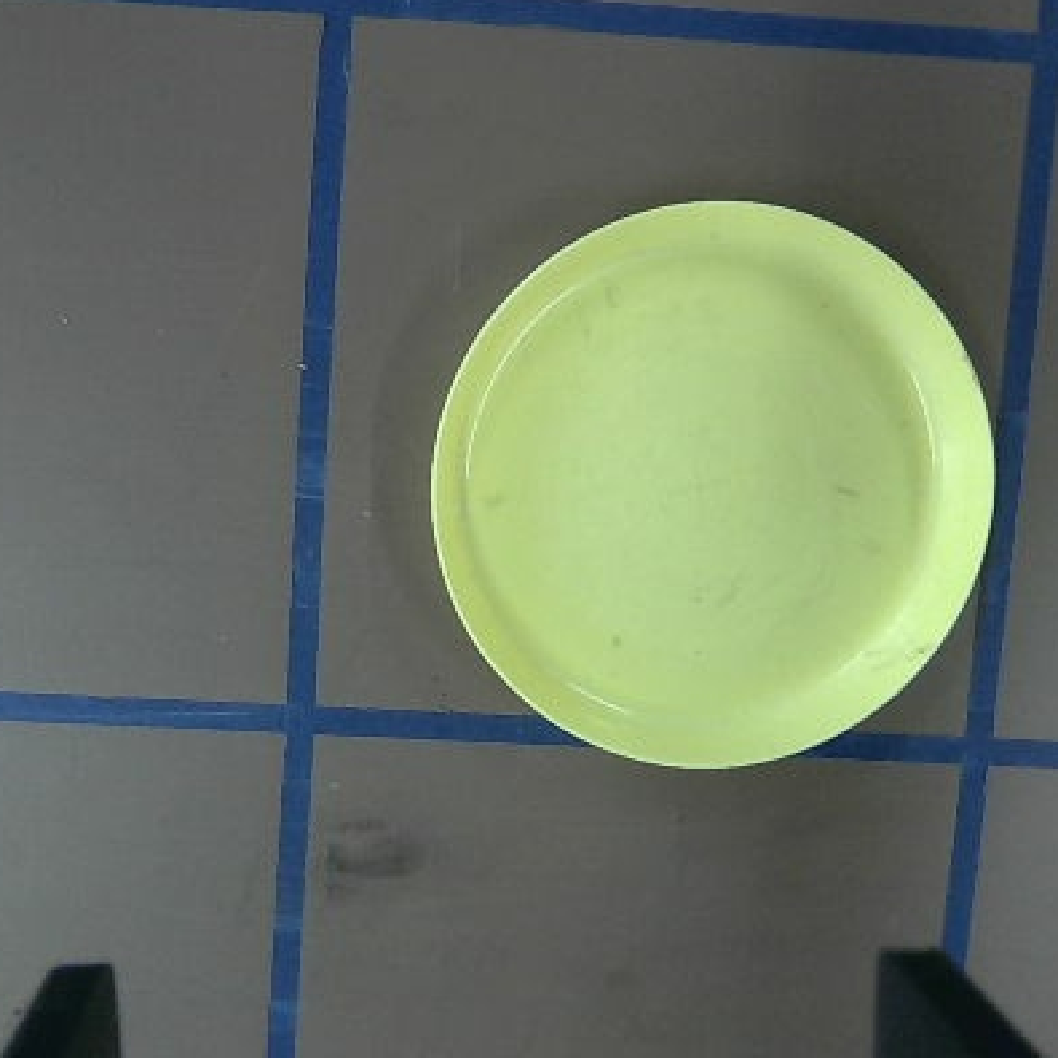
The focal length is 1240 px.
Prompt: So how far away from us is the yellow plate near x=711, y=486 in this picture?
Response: 41.9 centimeters

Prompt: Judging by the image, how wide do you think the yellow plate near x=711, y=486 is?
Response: 18.7 centimeters

